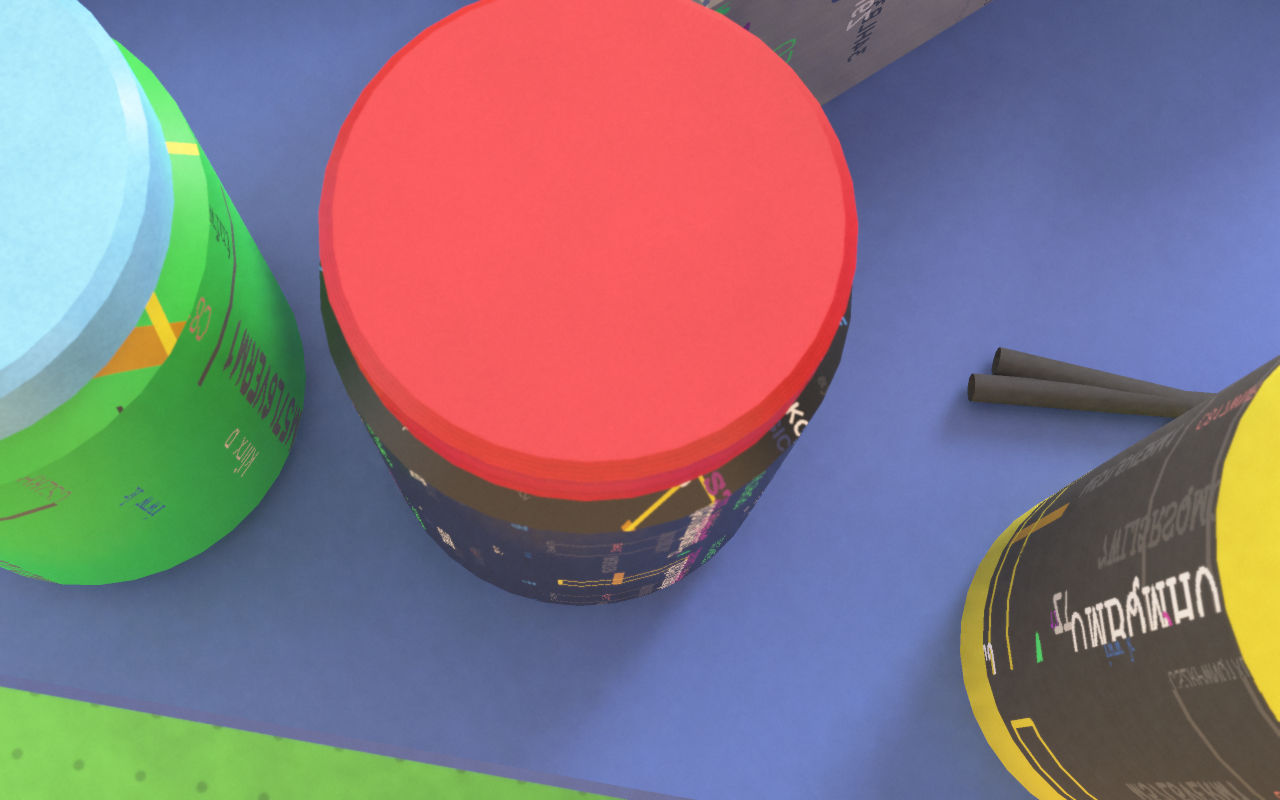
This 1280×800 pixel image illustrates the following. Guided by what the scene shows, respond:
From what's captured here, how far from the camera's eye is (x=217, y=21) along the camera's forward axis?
285mm

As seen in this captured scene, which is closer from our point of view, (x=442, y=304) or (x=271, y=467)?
(x=442, y=304)

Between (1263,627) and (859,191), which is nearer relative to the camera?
(1263,627)

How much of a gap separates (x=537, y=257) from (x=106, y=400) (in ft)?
0.20

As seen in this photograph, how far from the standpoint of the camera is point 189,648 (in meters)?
0.25

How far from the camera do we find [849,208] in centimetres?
17.4

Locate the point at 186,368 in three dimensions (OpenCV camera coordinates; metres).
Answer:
(-0.062, -0.004, 0.192)

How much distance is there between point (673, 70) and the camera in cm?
17.7

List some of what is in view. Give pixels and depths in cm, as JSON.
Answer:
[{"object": "jar", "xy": [586, 284], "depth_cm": 16.9}]

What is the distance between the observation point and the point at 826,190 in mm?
174

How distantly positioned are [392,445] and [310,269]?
9.9cm

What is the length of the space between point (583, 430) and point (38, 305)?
2.57 inches

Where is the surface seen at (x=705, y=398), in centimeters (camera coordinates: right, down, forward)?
(0.8, 0.0, 16.6)

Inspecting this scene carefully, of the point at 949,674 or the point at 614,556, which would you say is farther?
the point at 949,674

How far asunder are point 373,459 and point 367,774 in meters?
0.85

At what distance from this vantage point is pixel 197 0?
286mm

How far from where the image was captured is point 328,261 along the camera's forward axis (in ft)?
0.56

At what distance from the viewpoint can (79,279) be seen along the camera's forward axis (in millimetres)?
165
